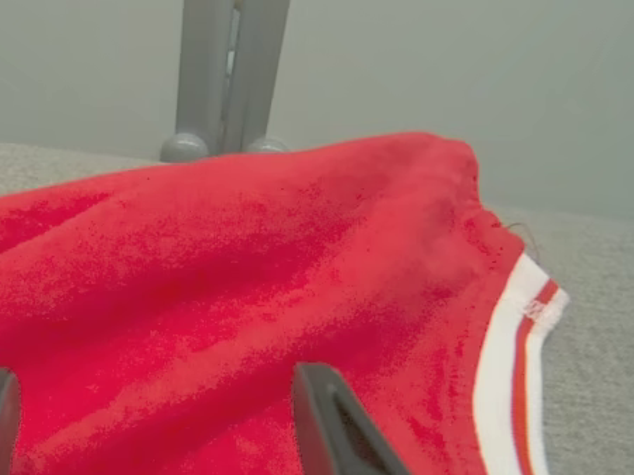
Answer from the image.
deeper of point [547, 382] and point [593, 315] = Point [593, 315]
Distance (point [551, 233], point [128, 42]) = 35.8 centimeters
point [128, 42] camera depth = 53.3 centimeters
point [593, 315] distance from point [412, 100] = 35.5 centimeters
